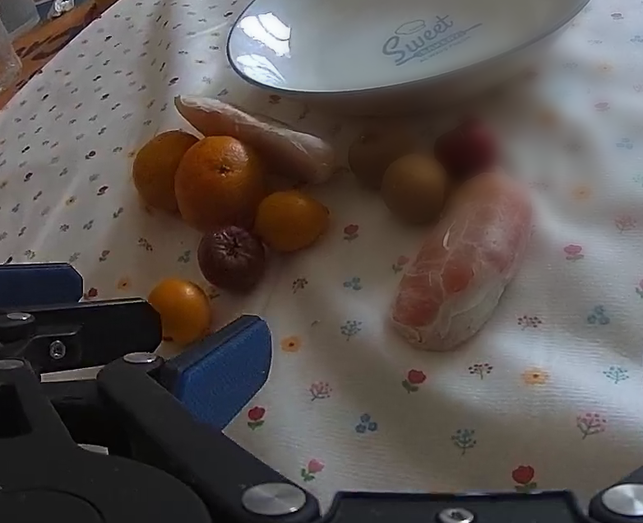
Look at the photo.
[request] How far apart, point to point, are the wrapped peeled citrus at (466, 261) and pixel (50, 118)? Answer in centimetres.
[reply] It comes to 38.3 centimetres.
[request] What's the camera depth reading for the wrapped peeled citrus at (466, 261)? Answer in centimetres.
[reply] Somewhere near 19.0 centimetres.
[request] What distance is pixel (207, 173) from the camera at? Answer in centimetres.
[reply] That's 25.3 centimetres.
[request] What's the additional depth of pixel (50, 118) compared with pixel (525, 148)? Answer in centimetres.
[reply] 20.0 centimetres farther.
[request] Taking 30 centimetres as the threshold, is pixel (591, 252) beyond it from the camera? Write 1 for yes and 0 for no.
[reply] 0
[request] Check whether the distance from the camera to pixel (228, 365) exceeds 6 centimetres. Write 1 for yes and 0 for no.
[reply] 1
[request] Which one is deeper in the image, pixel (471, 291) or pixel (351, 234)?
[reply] Probably pixel (351, 234).
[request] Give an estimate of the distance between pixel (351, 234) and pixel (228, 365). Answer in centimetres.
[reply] Approximately 13.7 centimetres.
